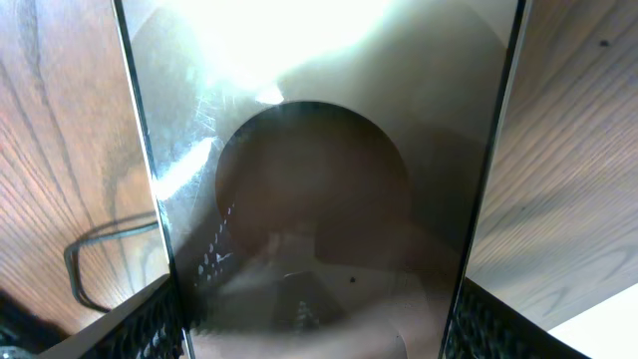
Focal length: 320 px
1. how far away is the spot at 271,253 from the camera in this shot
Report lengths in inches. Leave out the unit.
3.3
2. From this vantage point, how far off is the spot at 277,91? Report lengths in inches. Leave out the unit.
2.9
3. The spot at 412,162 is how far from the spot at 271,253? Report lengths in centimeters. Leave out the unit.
4.3
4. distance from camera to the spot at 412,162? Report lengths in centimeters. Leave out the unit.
7.8
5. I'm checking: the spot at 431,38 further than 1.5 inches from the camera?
Yes
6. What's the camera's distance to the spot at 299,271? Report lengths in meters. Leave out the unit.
0.086
